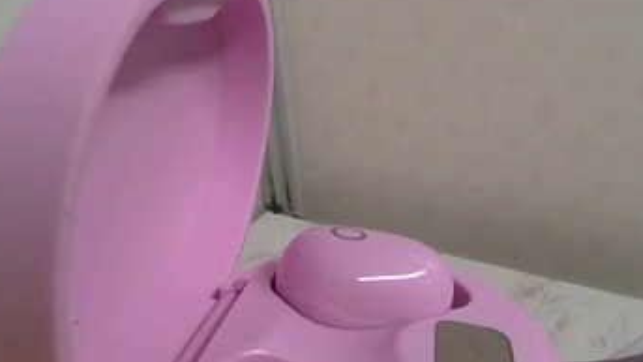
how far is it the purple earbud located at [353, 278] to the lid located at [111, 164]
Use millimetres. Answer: ~28 millimetres
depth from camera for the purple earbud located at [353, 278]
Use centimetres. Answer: The depth is 8.0 centimetres.
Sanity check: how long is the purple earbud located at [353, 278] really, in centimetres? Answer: Looks like 2.1 centimetres.
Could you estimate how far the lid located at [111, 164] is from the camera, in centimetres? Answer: Roughly 7.0 centimetres.
